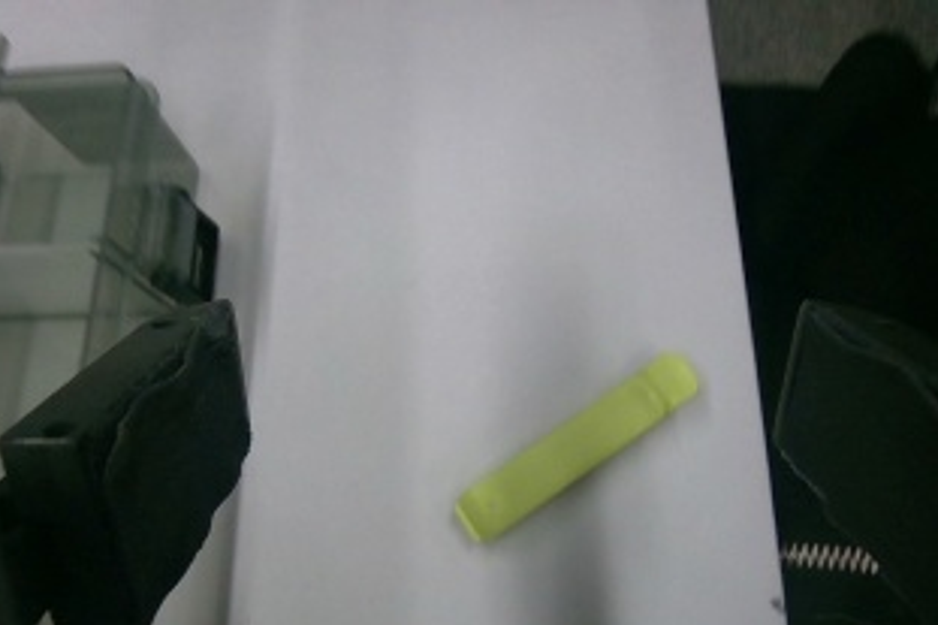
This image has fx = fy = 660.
Q: Quick question, how long is the stick at (577, 448)?
A: 7.0 centimetres
Q: Planning a pinch grasp on the stick at (577, 448): how wide is it?
A: 1.4 centimetres
Q: Estimate the distance between the camera and the stick at (577, 448).
A: 16.1 centimetres
